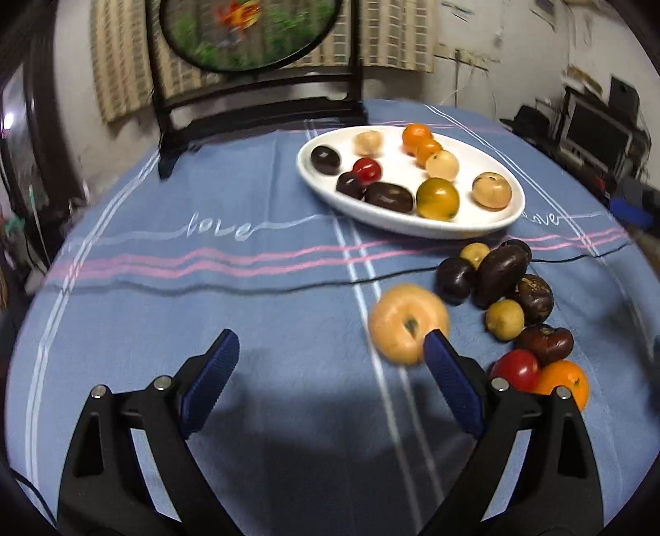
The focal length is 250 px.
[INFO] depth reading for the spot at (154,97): 27 cm
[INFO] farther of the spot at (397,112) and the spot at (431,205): the spot at (397,112)
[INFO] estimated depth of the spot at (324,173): 26 cm
